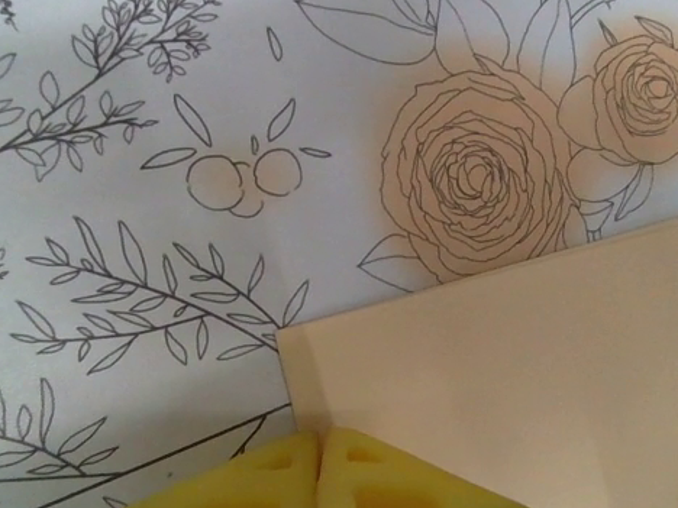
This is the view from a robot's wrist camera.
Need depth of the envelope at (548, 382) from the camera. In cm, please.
10.8 cm
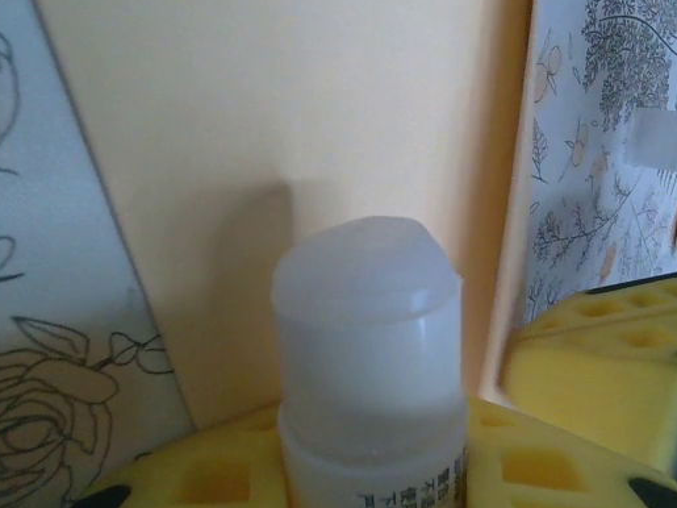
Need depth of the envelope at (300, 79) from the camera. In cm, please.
7.7 cm
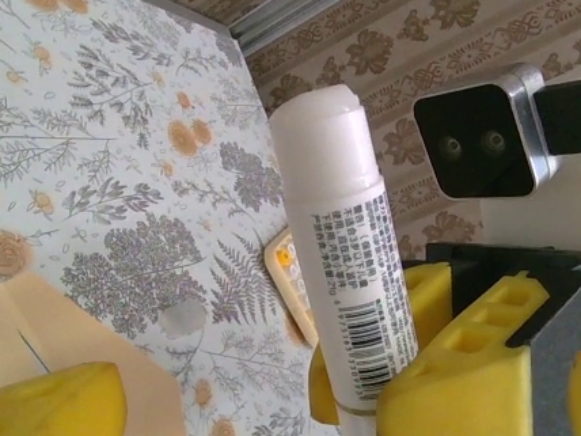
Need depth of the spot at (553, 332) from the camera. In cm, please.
12.8 cm
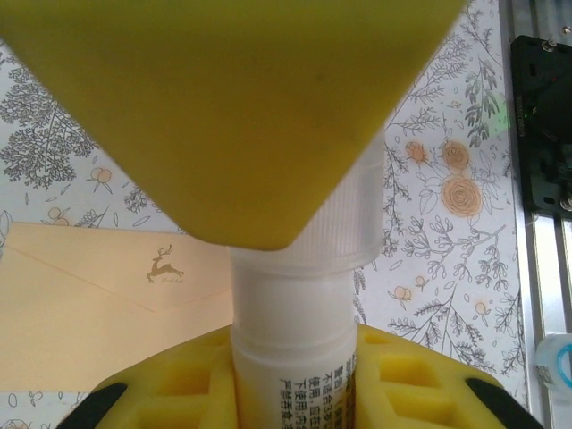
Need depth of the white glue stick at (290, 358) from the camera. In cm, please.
5.9 cm
